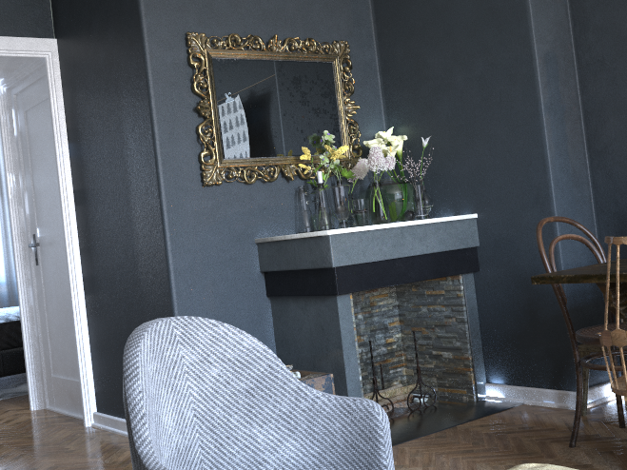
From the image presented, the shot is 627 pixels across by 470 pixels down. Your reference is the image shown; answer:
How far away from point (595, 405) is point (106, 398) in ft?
8.56

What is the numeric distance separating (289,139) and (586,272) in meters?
2.00

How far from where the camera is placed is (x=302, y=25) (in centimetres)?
461

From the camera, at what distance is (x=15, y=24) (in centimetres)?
479

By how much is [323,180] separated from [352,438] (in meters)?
2.81

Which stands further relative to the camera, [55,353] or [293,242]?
[55,353]

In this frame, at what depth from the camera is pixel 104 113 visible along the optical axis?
14.6 feet

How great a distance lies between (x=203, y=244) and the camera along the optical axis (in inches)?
163

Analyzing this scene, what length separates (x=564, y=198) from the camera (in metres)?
4.10

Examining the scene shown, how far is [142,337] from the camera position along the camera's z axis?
1760 mm

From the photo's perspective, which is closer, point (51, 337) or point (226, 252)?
point (226, 252)

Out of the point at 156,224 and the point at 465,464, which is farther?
the point at 156,224

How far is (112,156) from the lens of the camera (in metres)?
4.42

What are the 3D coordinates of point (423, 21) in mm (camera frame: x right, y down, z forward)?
(603, -1168, 4609)

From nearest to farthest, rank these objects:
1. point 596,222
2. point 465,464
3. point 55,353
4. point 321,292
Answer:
point 465,464
point 321,292
point 596,222
point 55,353

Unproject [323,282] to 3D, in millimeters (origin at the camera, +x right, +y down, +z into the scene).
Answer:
(48, 219, 3953)

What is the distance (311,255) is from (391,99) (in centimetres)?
133

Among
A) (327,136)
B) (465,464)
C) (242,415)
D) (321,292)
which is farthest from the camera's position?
(327,136)

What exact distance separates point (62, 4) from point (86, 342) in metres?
1.96

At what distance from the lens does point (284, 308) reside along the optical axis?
14.0 feet

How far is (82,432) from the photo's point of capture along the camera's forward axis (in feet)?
15.5

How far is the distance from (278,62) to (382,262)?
1240 mm

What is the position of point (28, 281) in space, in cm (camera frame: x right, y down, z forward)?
(-192, 31, 563)
